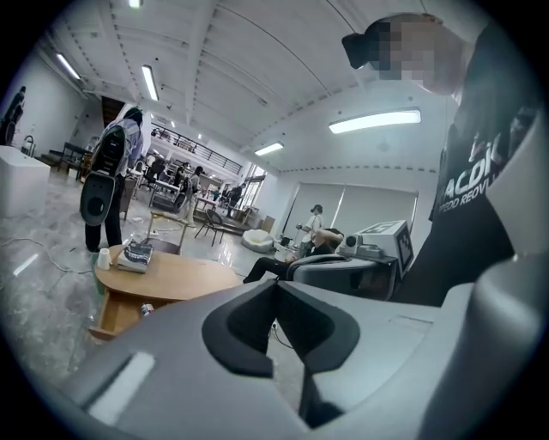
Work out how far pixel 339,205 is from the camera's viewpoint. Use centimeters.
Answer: 329.5 centimeters
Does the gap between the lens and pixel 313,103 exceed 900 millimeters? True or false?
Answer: True
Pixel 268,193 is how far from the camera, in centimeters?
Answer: 558.2 centimeters
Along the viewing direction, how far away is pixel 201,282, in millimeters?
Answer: 788 millimeters
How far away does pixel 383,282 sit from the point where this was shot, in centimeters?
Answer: 12.8 centimeters
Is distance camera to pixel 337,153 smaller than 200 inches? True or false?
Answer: True
